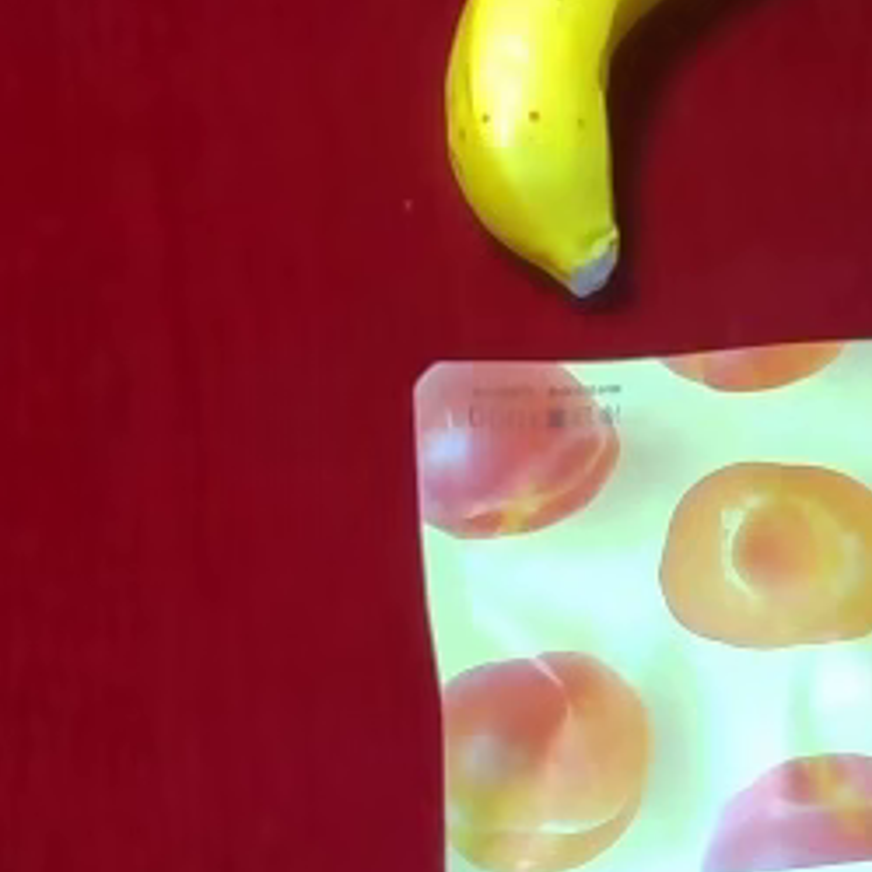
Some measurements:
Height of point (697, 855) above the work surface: 1.6 centimetres
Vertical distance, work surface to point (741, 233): 0.0 centimetres
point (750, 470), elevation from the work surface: 1.8 centimetres
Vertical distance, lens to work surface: 35.9 centimetres
